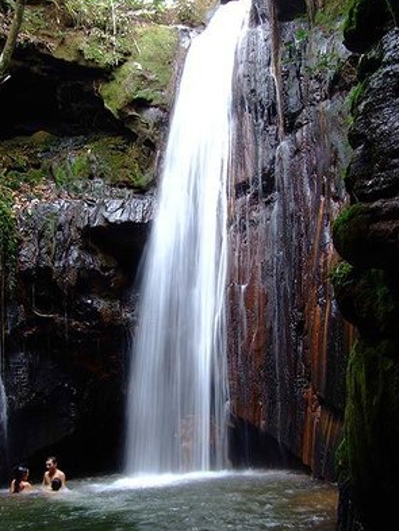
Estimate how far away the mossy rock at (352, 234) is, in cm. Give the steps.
Endpoints: (355, 203), (350, 264)
Real size ≈ 36.4 cm
Size in pixels = √((355 - 350)² + (264 - 203)²) = 61 px
Focal length ≈ 620 px
Distance from the camera = focal length × real size / size in pixels = 620 × 36.4 / 61 = 370.0 cm
